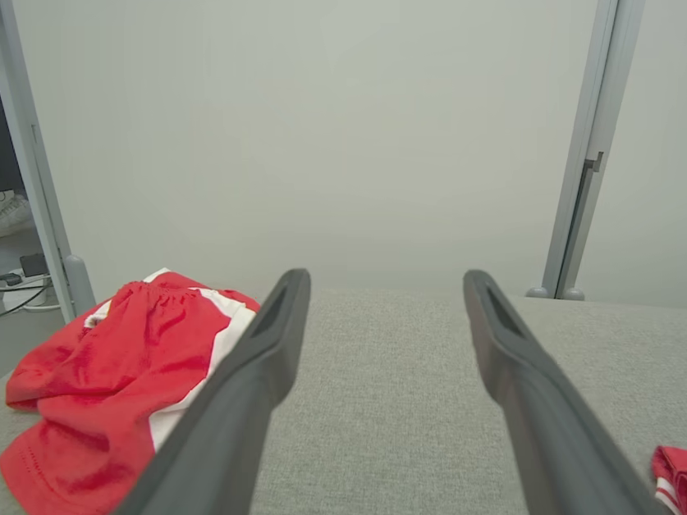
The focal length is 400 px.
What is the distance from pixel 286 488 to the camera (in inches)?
9.65

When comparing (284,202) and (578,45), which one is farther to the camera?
(284,202)

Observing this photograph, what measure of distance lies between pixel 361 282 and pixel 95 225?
1.833ft

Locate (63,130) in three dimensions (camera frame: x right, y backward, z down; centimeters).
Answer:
(-52.3, -80.9, -23.8)

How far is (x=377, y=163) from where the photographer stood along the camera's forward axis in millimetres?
705

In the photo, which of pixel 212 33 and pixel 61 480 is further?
pixel 212 33

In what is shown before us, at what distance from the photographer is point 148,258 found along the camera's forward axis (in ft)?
2.917

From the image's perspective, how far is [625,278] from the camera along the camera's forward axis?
69.3 centimetres

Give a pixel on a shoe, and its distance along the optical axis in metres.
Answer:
[2,216], 1.809 metres

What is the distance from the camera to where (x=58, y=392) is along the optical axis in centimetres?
30.7

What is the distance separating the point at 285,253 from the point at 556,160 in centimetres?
53.0

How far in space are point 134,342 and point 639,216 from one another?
76.7cm

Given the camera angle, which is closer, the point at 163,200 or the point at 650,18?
the point at 650,18

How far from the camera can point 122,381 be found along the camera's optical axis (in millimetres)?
319

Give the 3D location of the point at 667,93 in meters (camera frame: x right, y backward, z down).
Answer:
(0.514, -0.563, -0.262)

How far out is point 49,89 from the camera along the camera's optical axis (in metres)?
0.780

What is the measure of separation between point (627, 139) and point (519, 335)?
0.712 metres

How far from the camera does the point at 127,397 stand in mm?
292
